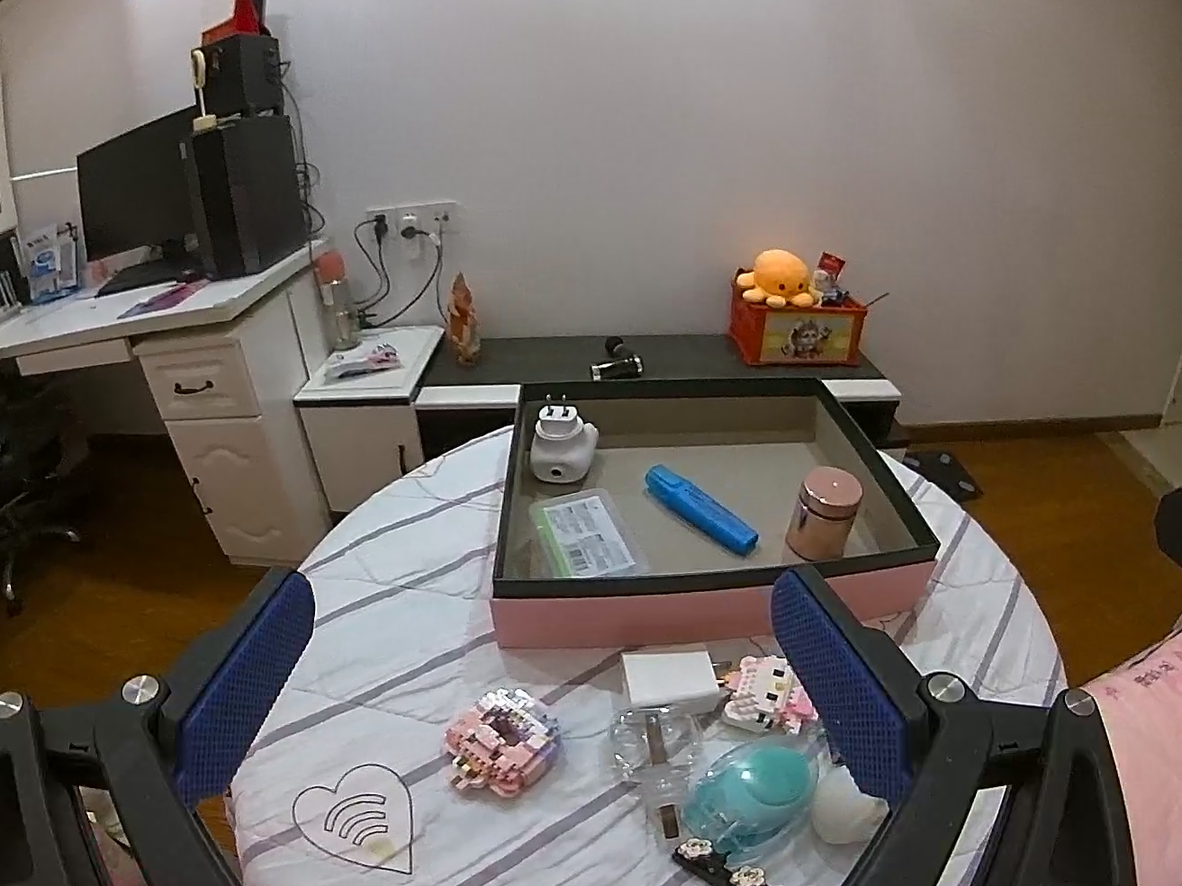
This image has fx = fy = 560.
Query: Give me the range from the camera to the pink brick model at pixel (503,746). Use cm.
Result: 23.4
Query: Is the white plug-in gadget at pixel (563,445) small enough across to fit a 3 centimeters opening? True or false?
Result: False
